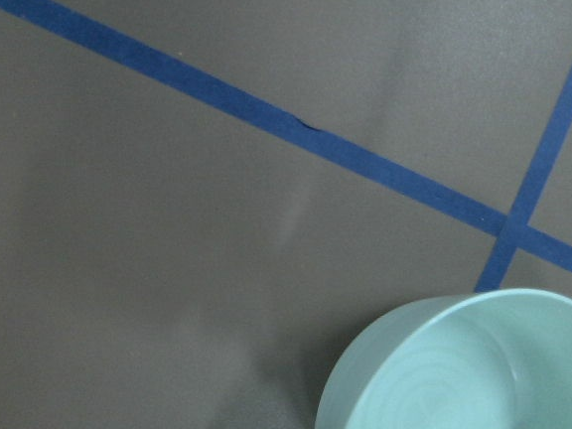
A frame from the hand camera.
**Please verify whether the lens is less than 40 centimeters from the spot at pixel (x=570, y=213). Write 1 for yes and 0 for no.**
1

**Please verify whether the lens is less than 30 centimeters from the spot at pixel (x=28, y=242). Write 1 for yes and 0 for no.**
1

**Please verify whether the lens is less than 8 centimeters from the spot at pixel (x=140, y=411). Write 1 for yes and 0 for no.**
0

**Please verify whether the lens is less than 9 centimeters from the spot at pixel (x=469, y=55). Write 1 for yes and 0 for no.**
0

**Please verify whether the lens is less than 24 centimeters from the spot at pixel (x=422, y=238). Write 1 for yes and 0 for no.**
1

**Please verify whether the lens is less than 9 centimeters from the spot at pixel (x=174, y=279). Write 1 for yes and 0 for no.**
0

